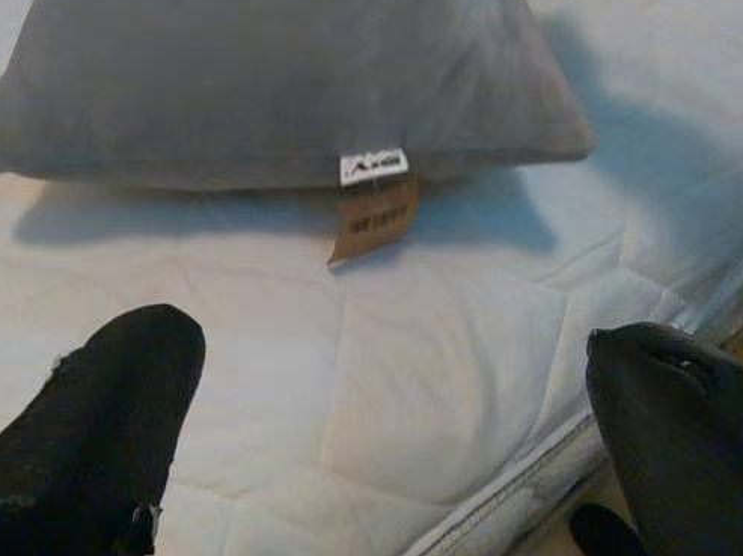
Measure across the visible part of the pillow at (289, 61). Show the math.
True size ≈ 22.5 cm
Edge pixels: (9, 61), (555, 61)
Apparent size = 555 − 9 = 546 px
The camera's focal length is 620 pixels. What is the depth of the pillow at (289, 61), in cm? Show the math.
Distance = focal length × true size ÷ apparent size = 620 × 22.5 ÷ 546 = 25.5 cm
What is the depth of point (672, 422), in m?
0.08
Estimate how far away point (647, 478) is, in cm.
8.3
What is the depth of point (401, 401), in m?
0.29
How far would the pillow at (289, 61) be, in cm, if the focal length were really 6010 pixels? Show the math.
Distance = focal length × true size ÷ apparent size = 6010 × 22.5 ÷ 546 = 247.7 cm
